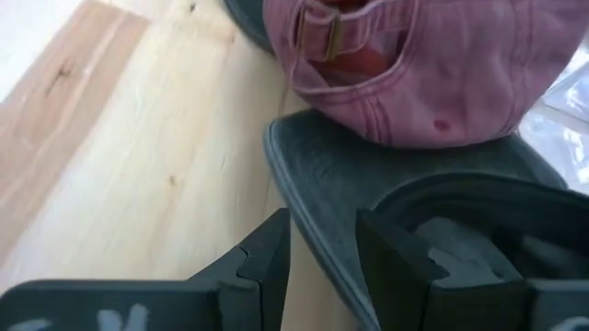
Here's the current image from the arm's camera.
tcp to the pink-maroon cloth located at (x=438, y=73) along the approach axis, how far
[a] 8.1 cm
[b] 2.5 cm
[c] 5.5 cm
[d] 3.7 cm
[a]

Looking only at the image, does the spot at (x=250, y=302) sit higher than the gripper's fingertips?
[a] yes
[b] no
[b]

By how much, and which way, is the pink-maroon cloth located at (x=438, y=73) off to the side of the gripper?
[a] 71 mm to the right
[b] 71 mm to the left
[a]

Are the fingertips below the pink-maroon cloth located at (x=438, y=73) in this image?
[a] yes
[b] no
[a]

